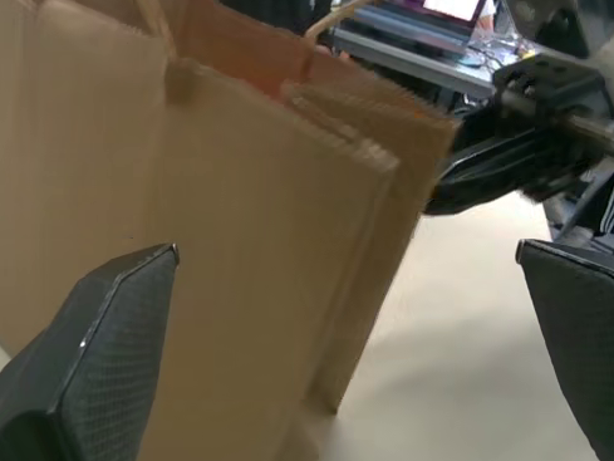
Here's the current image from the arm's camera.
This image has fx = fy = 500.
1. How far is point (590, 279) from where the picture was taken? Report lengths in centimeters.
7.9 centimeters
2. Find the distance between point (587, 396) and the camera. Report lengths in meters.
0.080 meters
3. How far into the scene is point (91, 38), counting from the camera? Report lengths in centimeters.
15.2 centimeters
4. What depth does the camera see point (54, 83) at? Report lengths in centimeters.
16.6 centimeters
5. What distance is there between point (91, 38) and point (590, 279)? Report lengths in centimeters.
15.1 centimeters
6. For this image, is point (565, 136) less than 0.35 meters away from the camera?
yes
